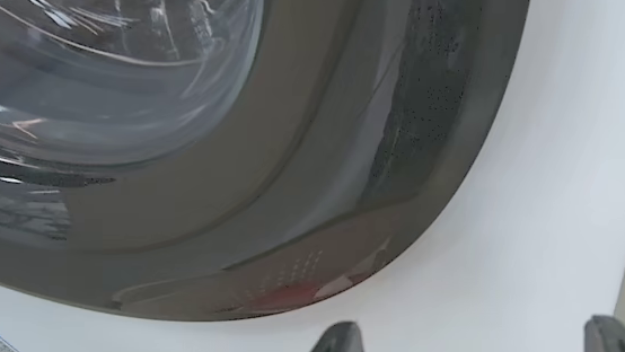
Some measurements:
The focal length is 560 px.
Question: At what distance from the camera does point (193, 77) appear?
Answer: 313 mm.

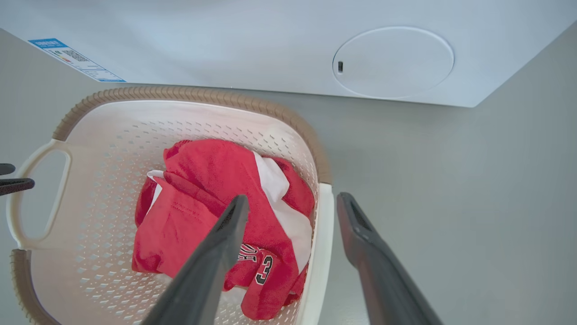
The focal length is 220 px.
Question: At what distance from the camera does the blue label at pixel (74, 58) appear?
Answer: 307 mm.

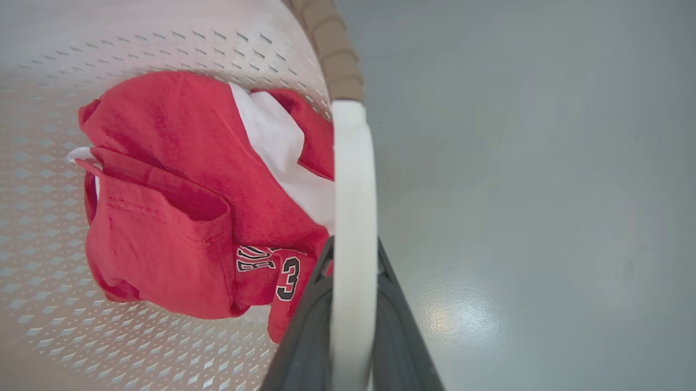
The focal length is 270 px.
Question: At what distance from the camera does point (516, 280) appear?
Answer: 225 mm.

